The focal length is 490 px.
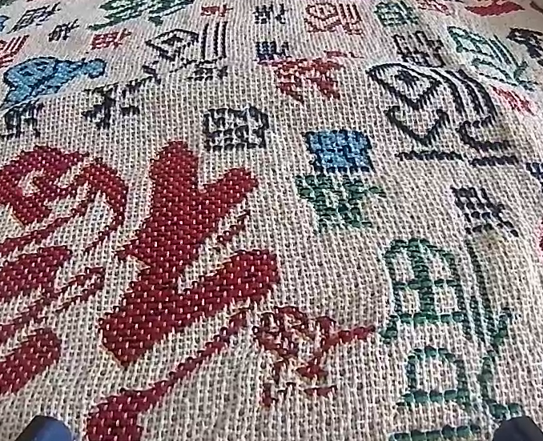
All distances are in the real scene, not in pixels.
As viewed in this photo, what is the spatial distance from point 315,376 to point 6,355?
0.086 metres

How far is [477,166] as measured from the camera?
170 millimetres

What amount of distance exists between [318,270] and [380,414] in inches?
1.81

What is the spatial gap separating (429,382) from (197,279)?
68 millimetres

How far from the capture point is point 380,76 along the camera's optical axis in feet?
0.616

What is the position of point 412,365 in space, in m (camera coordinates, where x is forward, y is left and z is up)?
(0.115, -0.035, -0.035)

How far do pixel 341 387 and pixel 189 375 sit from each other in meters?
0.037

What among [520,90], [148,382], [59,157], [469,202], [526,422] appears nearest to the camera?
[526,422]

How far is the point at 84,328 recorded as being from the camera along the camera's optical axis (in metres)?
0.126

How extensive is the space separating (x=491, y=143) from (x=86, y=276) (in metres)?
0.151

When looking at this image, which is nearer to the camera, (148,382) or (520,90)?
(148,382)

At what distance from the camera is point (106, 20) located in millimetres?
261

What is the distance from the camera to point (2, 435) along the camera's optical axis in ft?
0.337

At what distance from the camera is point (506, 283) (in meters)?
0.131

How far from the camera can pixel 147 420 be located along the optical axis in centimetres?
10.8

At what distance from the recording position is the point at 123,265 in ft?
0.460

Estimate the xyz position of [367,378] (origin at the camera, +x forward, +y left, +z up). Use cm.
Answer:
(11.2, -2.3, -3.8)

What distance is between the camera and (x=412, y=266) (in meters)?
0.139

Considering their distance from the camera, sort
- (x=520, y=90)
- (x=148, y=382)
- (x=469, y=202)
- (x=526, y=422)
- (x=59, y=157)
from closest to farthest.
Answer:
(x=526, y=422), (x=148, y=382), (x=469, y=202), (x=59, y=157), (x=520, y=90)

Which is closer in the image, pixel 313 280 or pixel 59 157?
pixel 313 280

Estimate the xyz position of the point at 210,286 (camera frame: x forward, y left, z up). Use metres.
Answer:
(0.135, 0.017, -0.018)

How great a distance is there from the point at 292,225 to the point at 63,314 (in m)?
0.072

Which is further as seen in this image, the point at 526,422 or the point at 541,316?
the point at 541,316
